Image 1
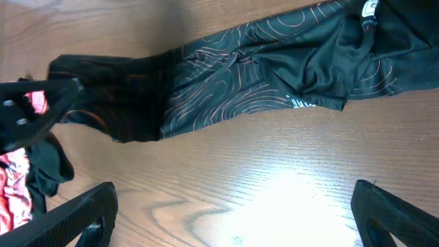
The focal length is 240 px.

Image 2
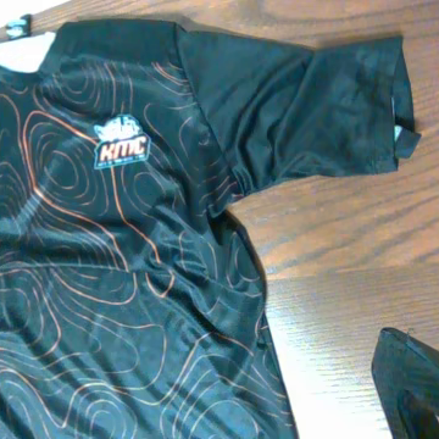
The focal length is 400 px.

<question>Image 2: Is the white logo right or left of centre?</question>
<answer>left</answer>
